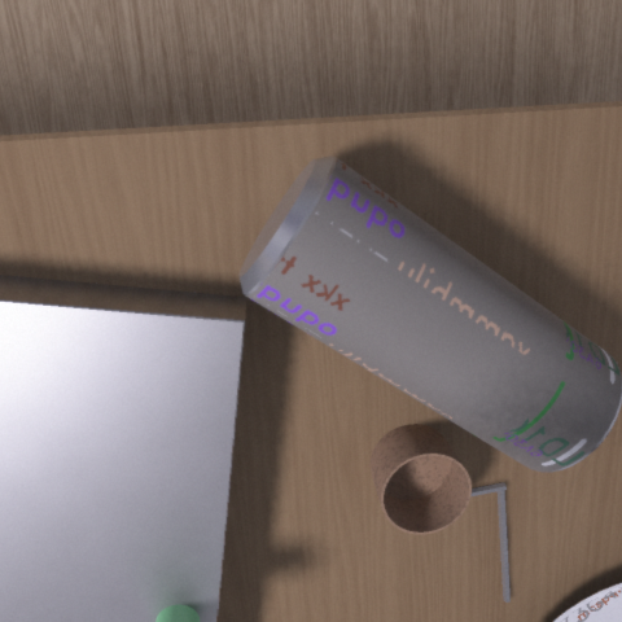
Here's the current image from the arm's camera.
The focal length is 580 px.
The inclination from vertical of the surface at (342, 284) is 84°.
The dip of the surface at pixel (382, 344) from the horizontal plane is 28°.
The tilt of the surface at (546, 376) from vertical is 73°.
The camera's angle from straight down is 17°.
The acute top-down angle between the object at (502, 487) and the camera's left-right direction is 82°.
